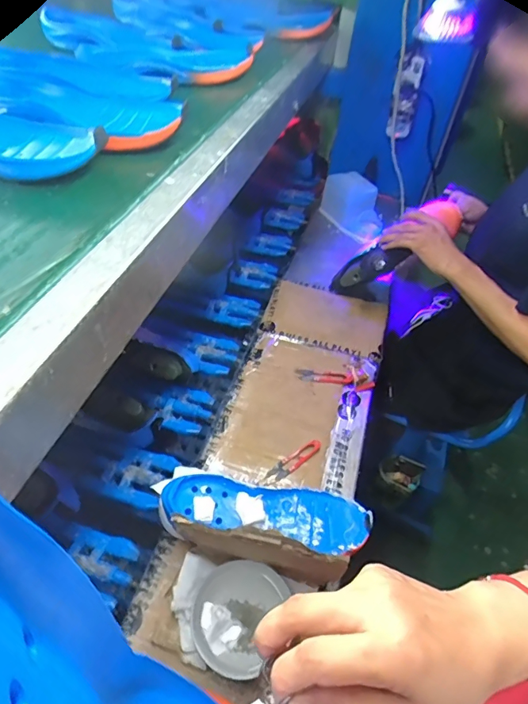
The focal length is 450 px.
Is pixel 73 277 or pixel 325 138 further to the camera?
pixel 325 138

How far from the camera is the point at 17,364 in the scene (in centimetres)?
29.9

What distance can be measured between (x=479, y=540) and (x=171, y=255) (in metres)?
1.282

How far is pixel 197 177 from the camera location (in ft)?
1.664

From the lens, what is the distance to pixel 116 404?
2.161 feet

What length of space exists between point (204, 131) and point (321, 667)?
58.6 cm

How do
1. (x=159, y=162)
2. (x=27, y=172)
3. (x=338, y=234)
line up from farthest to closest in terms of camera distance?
(x=338, y=234) > (x=159, y=162) > (x=27, y=172)

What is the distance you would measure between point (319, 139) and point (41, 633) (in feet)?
4.523

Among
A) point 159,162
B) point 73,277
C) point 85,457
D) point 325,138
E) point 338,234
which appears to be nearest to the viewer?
point 73,277

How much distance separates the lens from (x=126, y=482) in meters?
0.676

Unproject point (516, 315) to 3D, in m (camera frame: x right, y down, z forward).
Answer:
(0.403, -0.058, 0.718)

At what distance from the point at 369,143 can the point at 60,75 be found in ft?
2.658

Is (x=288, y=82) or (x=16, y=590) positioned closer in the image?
(x=16, y=590)

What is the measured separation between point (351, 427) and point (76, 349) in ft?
1.685

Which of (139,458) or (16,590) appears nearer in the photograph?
(16,590)

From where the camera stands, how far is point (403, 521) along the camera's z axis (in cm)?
121.3

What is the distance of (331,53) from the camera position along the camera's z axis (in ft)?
3.803

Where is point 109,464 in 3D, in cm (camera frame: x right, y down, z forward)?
(-24.0, 17.5, 69.8)

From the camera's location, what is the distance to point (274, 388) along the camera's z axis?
769 millimetres

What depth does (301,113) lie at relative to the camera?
1.305m

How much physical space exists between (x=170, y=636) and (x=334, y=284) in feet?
2.252

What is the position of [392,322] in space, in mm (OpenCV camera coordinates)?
(311, -72, 1083)

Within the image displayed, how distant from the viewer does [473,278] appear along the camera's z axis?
2.524 feet
